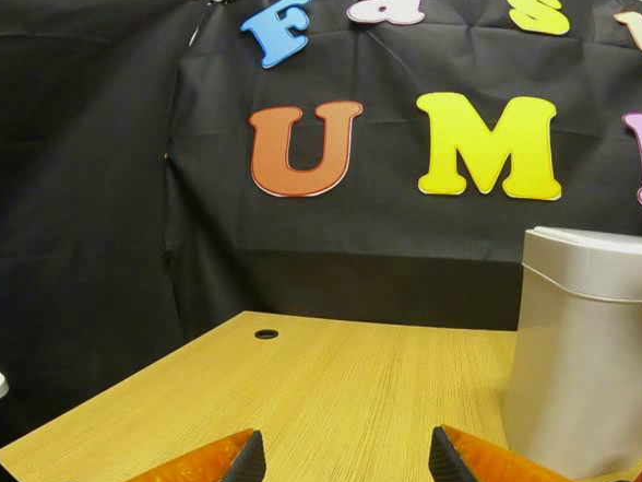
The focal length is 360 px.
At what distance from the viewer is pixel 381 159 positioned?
80.7 centimetres

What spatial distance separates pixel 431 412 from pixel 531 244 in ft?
0.878

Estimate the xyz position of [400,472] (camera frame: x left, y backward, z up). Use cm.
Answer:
(-7.5, -26.8, -25.9)

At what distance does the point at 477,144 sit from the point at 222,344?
2.431ft

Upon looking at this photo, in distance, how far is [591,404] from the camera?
0.639ft

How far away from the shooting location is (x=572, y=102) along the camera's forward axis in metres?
0.663

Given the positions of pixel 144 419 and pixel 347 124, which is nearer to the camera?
pixel 144 419

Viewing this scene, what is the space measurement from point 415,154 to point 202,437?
0.758 metres

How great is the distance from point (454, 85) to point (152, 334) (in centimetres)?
108.7

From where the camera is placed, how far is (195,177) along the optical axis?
2.961 ft

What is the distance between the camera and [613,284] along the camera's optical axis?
0.613 ft

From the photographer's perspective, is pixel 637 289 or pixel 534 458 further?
pixel 534 458

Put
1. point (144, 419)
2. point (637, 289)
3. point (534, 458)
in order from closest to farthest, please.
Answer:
point (637, 289)
point (534, 458)
point (144, 419)

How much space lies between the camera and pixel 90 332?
0.687m

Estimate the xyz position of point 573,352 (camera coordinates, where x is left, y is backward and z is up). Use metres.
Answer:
(-0.197, -0.206, -0.091)

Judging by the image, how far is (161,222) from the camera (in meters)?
0.914

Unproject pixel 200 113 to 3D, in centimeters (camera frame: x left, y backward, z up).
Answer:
(34.6, -90.1, 42.4)

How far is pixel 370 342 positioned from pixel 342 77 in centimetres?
75.7

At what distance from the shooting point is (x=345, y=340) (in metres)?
0.635

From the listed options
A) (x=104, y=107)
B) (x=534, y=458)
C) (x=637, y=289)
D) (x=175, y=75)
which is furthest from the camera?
(x=175, y=75)

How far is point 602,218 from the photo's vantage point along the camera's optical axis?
2.094 feet

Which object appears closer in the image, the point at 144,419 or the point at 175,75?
the point at 144,419

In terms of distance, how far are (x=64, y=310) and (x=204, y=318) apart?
0.417 m
